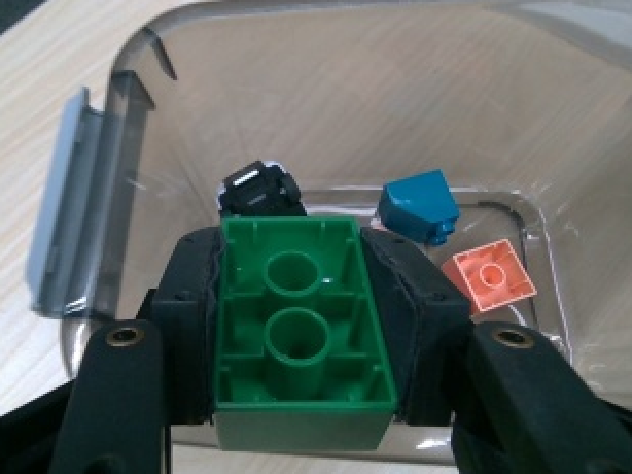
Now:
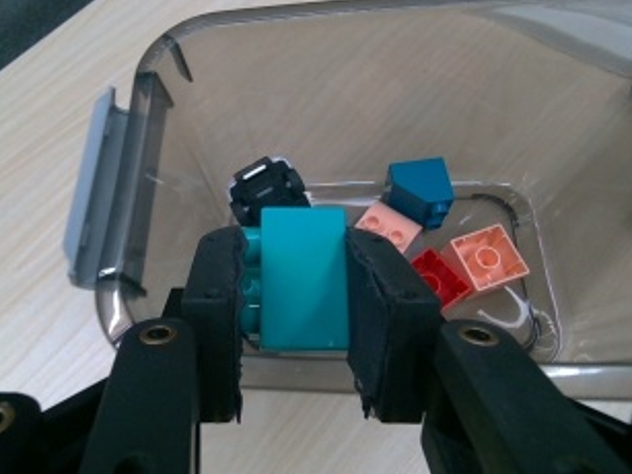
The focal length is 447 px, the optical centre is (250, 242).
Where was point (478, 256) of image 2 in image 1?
[482, 273]
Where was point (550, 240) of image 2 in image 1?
[561, 252]
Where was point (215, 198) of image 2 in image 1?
[202, 202]
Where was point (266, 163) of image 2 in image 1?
[258, 168]
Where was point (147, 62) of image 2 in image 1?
[124, 60]
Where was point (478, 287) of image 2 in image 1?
[481, 308]
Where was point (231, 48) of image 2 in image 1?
[220, 42]
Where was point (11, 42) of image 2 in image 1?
out of view
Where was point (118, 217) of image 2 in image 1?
[88, 240]
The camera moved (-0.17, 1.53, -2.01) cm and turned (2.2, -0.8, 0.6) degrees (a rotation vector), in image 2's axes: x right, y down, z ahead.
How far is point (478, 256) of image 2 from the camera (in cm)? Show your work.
Same point in image 1: (482, 273)
Lens distortion: small
Corrected for the turn = (482, 273) rotated by (-2.2, 0.8, -0.6) degrees = (491, 288)
Parallax in y = 288 - 256 = 32 px
Pixels from centre = 288 - 242 = 46 px
Depth = (focal length × move down - pixels from centre × move ahead) / parallax = (447 × 1.53 - 46 × (-2.01)) / 32 = (683.91 - (-92.46)) / 32 = 776.37 / 32 = 24.3 cm
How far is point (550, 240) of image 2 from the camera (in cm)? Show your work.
Same point in image 1: (561, 252)
Lens distortion: small
Corrected for the turn = (561, 252) rotated by (-2.2, 0.8, -0.6) degrees = (571, 266)
Parallax in y = 266 - 240 = 26 px
Pixels from centre = 266 - 242 = 24 px
Depth = (focal length × move down - pixels from centre × move ahead) / parallax = (447 × 1.53 - 24 × (-2.01)) / 26 = (683.91 - (-48.24)) / 26 = 732.15 / 26 = 28.2 cm
